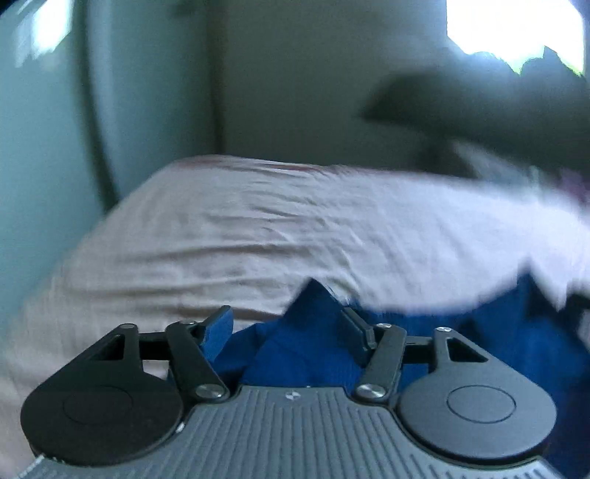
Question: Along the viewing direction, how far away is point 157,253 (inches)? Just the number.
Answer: 12.1

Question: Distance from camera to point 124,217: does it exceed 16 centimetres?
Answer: Yes.

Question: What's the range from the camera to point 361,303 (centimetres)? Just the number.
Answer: 25.7

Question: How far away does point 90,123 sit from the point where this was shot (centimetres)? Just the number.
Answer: 54.8

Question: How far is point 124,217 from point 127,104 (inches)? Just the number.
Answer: 21.2

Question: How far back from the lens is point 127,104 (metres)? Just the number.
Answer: 0.654

